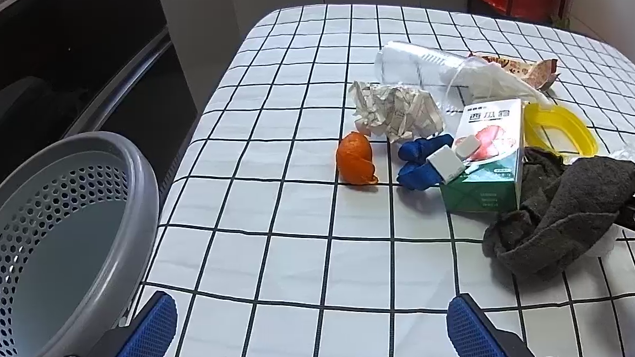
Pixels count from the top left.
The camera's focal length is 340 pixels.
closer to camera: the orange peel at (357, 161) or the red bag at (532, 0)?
orange peel
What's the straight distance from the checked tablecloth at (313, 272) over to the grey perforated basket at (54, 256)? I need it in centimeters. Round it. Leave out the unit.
36
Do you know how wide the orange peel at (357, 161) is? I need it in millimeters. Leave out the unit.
28
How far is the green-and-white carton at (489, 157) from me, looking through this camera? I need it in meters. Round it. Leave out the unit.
0.20
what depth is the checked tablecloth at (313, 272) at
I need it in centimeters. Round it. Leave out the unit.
20
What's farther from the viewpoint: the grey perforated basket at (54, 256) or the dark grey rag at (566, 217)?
grey perforated basket
